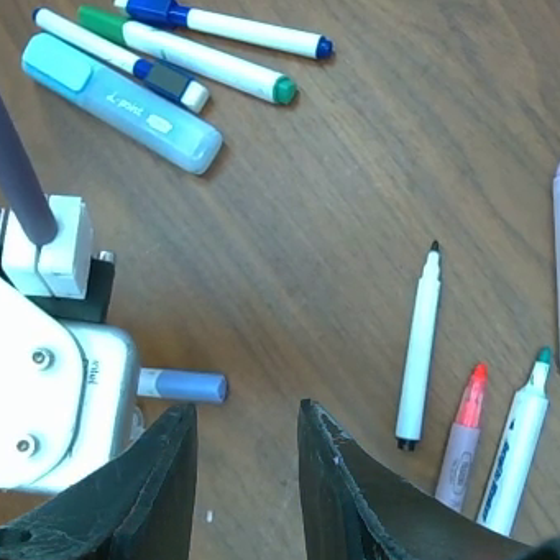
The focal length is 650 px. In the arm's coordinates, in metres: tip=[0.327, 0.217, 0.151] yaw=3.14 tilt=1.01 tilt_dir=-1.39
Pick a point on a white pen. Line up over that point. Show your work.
White pen: pixel (426, 307)
Going straight down, the gripper lands at: (337, 413)
Gap right in the image ≈ 0.038 m
Gap up in the image ≈ 0.044 m
Image right, in the arm's axes = (cos(yaw), sin(yaw)) = (cos(3.14), sin(3.14)) = (-1.000, 0.002)
Image up, in the arm's axes = (-sin(yaw), cos(yaw)) = (-0.002, -1.000)
Move = gap right × image right + gap up × image up = 0.038 × (-1.000, 0.002) + 0.044 × (-0.002, -1.000) = (-0.038, -0.044) m
Goal = tip + move = (0.327, 0.217) + (-0.038, -0.044) = (0.289, 0.173) m
Length of the move = √((-0.038)² + (-0.044)²) = 0.058 m
Lined up already (within 0.02 m)? 0.058 ≥ 0.02, so no
